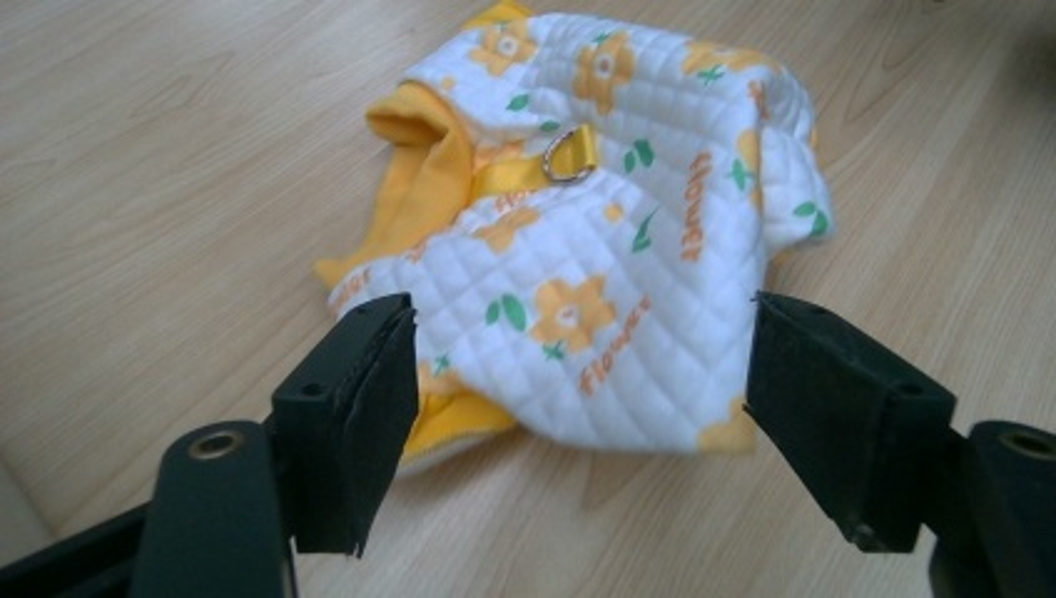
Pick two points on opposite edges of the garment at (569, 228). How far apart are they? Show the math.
Actual size ≈ 16.9 cm
Endpoints: (368, 236), (831, 219)
Apparent size = √((831 - 368)² + (236 - 219)²) = 463 px
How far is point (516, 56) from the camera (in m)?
0.230
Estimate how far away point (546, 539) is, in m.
0.173
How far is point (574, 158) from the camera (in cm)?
20.2
